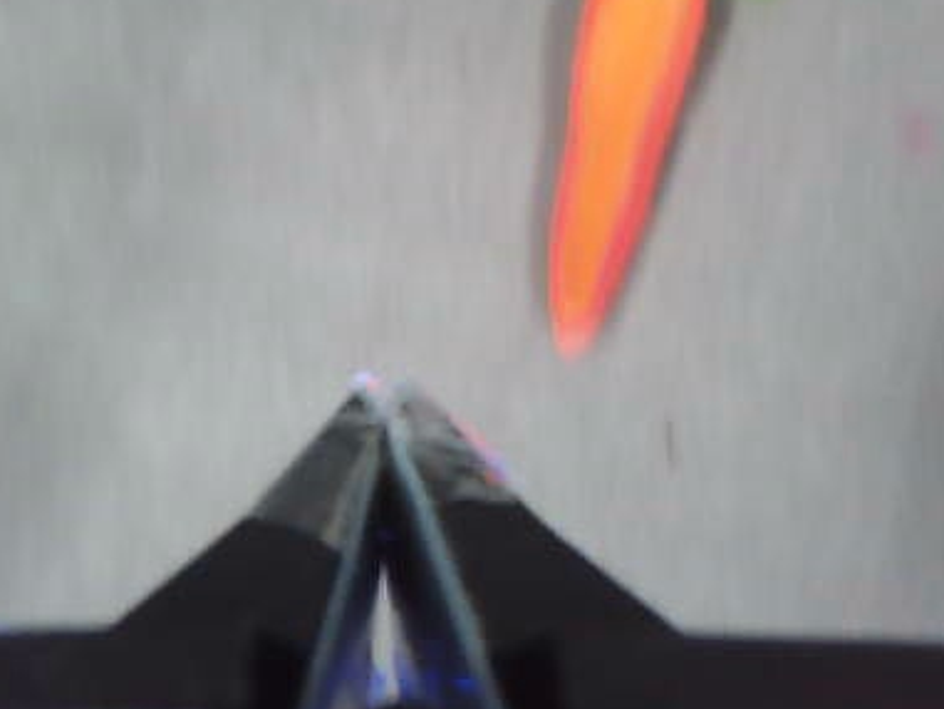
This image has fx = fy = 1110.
does the carrot located at column 645, row 11 fall within 40cm of gripper tips
Yes
